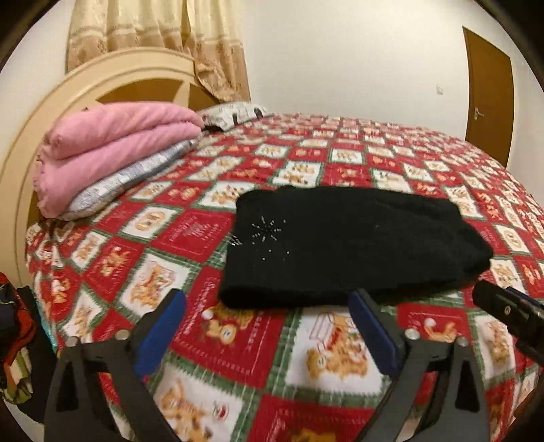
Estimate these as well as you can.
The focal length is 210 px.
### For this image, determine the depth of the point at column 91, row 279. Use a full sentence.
Relative to the camera, the point at column 91, row 279 sits at a depth of 193 millimeters.

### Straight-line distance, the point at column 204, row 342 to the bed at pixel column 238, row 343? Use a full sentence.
The estimated distance from the bed at pixel column 238, row 343 to the point at column 204, row 342 is 27 millimeters.

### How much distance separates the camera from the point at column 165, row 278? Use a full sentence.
Looking through the camera, the point at column 165, row 278 is about 192 millimeters away.

